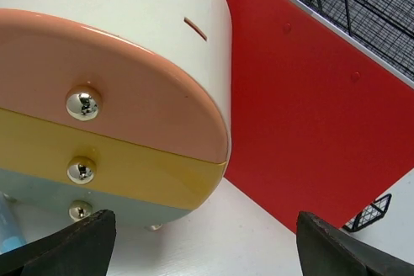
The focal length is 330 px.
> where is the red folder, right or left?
right
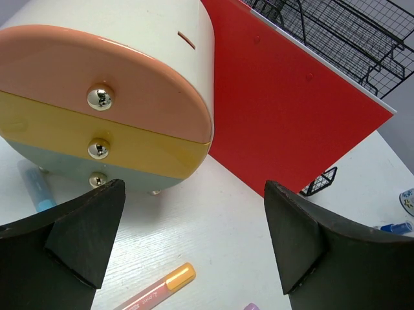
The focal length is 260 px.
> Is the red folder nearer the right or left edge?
right
